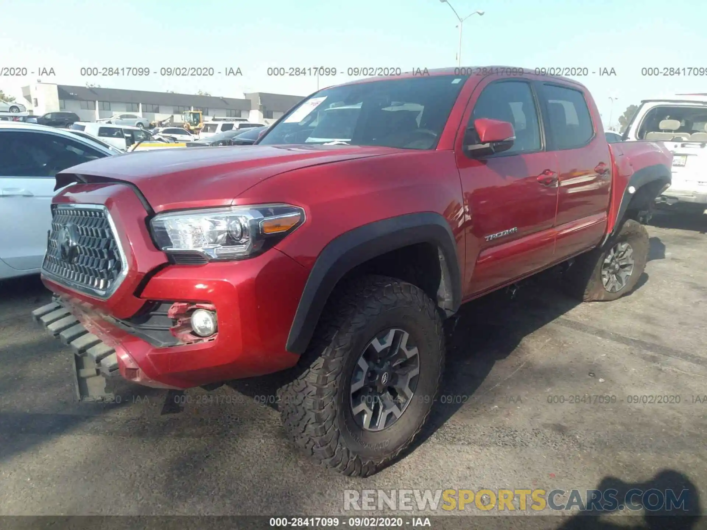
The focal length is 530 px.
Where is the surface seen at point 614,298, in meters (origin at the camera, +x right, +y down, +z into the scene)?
(2.51, 0.32, 5.11)

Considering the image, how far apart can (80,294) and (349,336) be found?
3.90 feet

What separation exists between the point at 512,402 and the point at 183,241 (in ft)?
7.34

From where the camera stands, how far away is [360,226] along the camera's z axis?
7.43 feet

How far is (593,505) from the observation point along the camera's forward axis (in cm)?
239

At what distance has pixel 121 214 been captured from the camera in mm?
2088

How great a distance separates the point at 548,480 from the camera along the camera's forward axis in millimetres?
2553

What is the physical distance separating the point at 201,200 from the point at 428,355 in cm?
138

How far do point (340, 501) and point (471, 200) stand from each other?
1.65m

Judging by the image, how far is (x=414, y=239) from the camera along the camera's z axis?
2.51 metres

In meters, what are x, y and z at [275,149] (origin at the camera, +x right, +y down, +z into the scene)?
(-0.41, -0.61, 2.81)

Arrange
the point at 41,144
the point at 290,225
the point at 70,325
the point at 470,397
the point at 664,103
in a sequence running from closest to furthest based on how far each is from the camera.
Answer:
the point at 290,225, the point at 70,325, the point at 470,397, the point at 41,144, the point at 664,103

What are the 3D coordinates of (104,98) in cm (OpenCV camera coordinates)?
(-2701, -1805, 5775)

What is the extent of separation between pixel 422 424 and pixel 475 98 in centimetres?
189

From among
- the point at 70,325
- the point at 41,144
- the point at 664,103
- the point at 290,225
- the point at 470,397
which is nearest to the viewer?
the point at 290,225

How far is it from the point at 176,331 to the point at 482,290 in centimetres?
188

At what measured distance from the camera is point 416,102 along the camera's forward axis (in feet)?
10.7

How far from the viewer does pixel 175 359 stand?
6.72ft

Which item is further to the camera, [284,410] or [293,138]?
[293,138]

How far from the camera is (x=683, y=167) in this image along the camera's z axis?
816 centimetres

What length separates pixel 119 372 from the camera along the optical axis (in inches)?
83.5

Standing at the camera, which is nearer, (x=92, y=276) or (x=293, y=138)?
(x=92, y=276)

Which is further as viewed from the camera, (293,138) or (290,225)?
(293,138)
